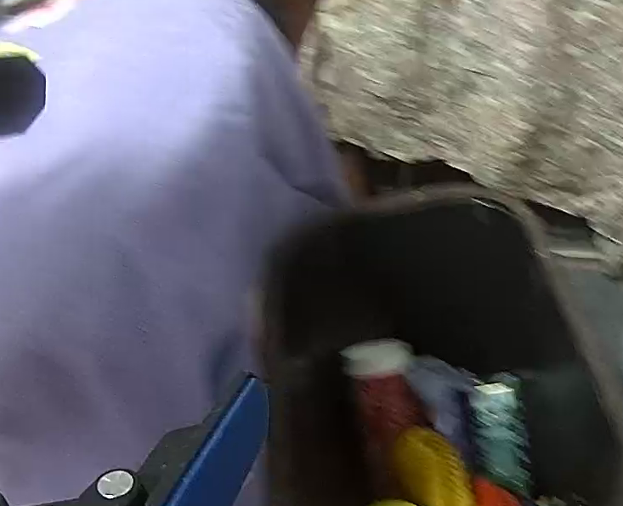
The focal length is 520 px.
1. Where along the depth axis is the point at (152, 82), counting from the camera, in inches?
Roughly 11 in from the viewpoint.
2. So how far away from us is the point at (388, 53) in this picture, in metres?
Roughly 0.72 m.
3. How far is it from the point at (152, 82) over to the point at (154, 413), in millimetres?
Estimated: 173 mm.
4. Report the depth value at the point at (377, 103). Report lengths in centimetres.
It's 78 cm away.
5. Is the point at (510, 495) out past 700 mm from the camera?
no
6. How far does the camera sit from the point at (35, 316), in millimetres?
Maybe 169 mm.
